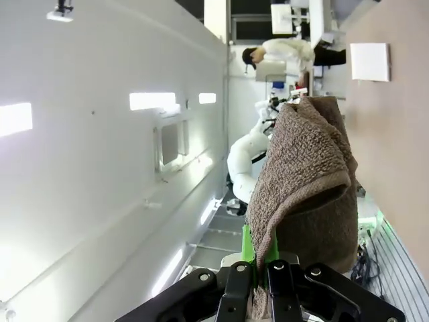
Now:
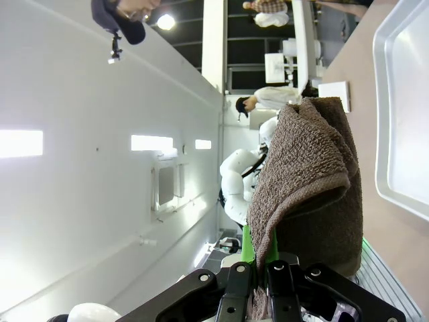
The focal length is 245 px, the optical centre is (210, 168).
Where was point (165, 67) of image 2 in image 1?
[163, 20]
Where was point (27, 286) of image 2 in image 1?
[29, 268]
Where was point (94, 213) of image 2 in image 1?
[94, 182]
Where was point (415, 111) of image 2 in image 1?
out of view
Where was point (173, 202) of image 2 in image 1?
[178, 161]
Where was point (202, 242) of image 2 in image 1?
[208, 199]
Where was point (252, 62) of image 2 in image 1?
[257, 13]
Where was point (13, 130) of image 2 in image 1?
out of view
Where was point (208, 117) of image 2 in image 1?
[212, 70]
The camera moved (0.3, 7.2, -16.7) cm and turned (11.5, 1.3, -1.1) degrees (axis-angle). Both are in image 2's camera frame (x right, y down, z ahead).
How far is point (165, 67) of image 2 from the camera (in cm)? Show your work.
Same point in image 1: (163, 20)
Lens distortion: too large to triangulate
Estimated depth ≈ 336.4 cm
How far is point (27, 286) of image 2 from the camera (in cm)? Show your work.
Same point in image 1: (29, 268)
Lens distortion: too large to triangulate
Estimated depth ≈ 125.9 cm
